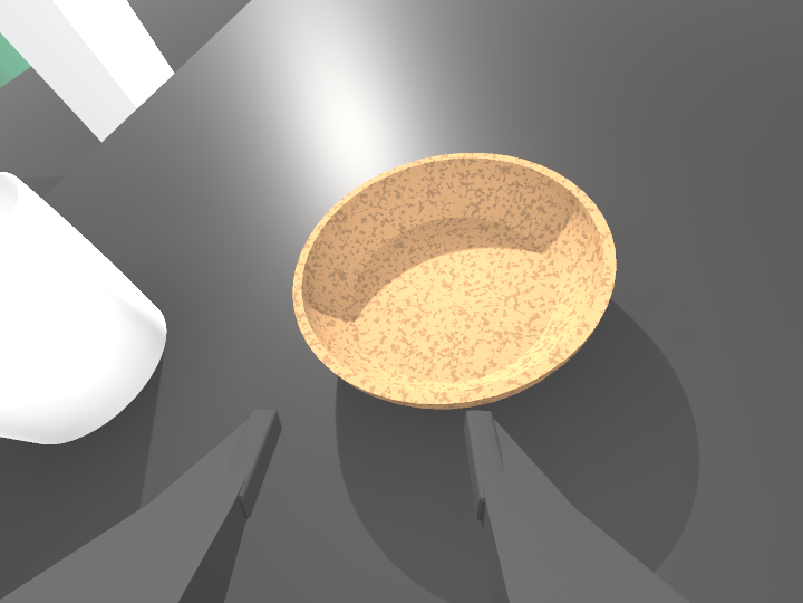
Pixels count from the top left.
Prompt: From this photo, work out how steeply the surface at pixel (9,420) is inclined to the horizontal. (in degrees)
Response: 85 degrees.

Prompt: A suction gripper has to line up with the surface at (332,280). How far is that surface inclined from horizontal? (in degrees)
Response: 53 degrees.

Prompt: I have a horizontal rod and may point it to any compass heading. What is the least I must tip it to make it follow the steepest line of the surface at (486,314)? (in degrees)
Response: 0 degrees.

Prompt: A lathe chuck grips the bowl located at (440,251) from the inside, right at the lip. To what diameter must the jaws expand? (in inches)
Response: 4 inches.

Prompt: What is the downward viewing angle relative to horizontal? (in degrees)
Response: 53 degrees.

